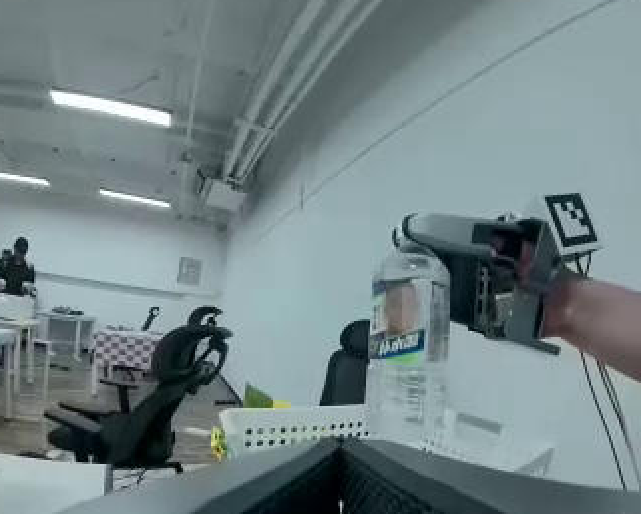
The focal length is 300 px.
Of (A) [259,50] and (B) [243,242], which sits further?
(B) [243,242]

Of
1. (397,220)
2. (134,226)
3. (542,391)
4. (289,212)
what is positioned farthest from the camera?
(134,226)

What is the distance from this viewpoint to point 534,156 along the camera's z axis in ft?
2.75

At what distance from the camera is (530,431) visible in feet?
2.15

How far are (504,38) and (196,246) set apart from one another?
612.7 cm

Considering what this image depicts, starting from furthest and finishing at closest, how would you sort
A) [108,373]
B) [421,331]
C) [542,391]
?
[108,373] > [542,391] > [421,331]

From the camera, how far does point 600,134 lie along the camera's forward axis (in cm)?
64.3

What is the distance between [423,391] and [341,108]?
2463 mm

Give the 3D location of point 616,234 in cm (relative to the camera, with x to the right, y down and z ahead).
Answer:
(75.3, -8.1, 57.8)

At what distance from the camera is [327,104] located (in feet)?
8.54

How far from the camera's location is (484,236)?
9.65 inches

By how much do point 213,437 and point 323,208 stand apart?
190.6cm

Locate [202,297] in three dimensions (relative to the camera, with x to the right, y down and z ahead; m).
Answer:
(-2.472, 0.818, 6.038)

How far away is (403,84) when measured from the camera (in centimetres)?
159.8

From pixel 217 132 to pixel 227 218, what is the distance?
99.25 inches

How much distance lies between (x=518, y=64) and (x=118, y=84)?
4168 millimetres

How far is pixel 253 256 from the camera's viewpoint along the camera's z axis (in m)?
3.96

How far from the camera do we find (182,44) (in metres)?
2.69

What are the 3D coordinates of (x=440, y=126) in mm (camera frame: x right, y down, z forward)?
(535, -602, 1267)

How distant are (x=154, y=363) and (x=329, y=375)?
3.173 ft

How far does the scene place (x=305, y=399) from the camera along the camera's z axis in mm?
1936

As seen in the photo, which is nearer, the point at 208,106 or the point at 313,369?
the point at 313,369
